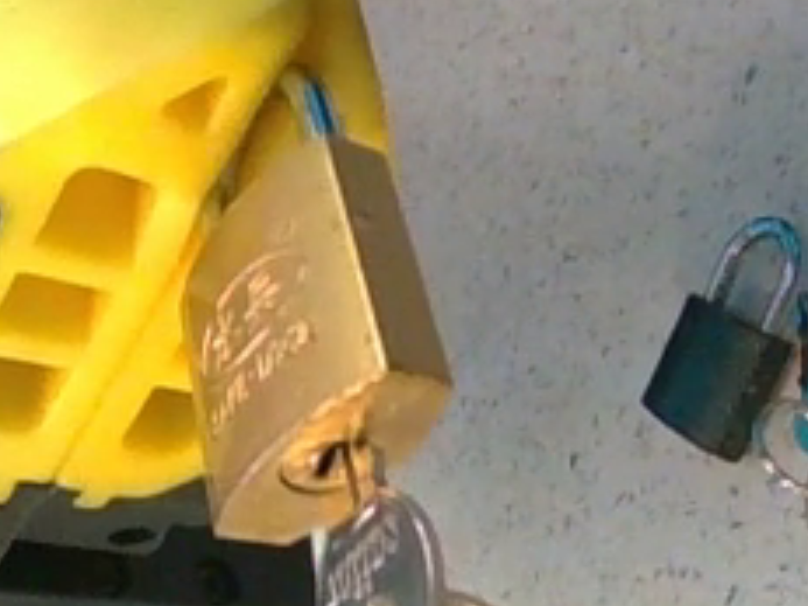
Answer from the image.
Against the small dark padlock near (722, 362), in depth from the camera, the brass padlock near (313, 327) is closer.
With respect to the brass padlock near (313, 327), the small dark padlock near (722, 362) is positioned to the right in the frame.
